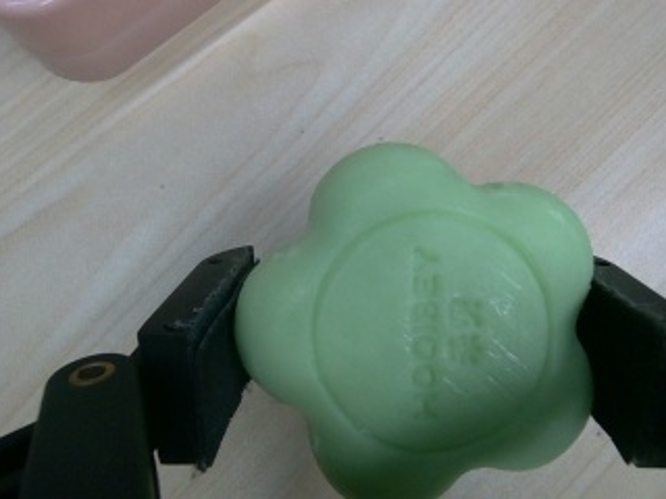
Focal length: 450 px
- depth order the green flower-shaped soap @ (x=421, y=321) vs the spot at pixel (x=296, y=61) - farther: the spot at pixel (x=296, y=61)
- the spot at pixel (x=469, y=456) depth value: 72 mm
- d(the green flower-shaped soap @ (x=421, y=321), the spot at pixel (x=642, y=321)): 35 mm
- nearer to lens (the spot at pixel (x=619, y=292) / the spot at pixel (x=227, y=102)): the spot at pixel (x=619, y=292)
- farther target (the spot at pixel (x=619, y=215), the spot at pixel (x=642, y=321)): the spot at pixel (x=619, y=215)
- Euclidean the spot at pixel (x=619, y=292)–the spot at pixel (x=619, y=215): 84 mm
- real distance the spot at pixel (x=296, y=61) to the spot at pixel (x=379, y=312): 109 mm
